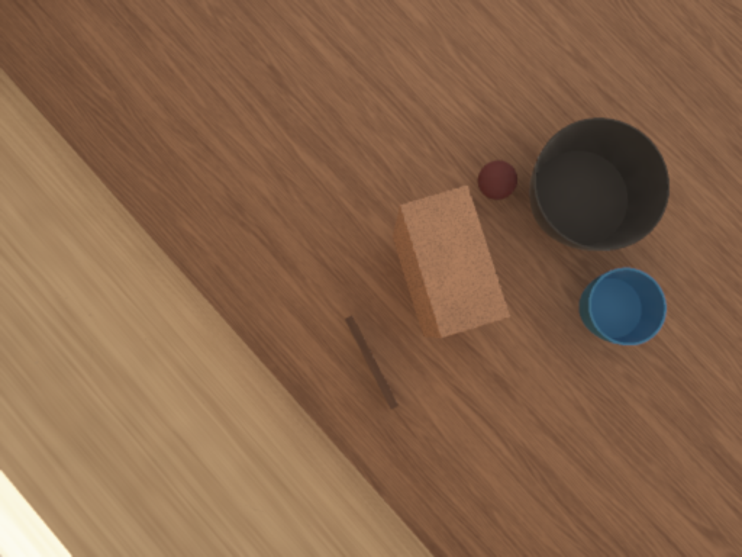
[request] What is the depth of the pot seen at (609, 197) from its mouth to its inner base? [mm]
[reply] 80
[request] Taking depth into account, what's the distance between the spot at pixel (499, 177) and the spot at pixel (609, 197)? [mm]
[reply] 182
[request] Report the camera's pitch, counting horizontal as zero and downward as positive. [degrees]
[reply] 84
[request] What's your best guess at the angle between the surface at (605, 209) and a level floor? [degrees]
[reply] 0
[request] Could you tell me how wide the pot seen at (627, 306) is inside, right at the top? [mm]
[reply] 100
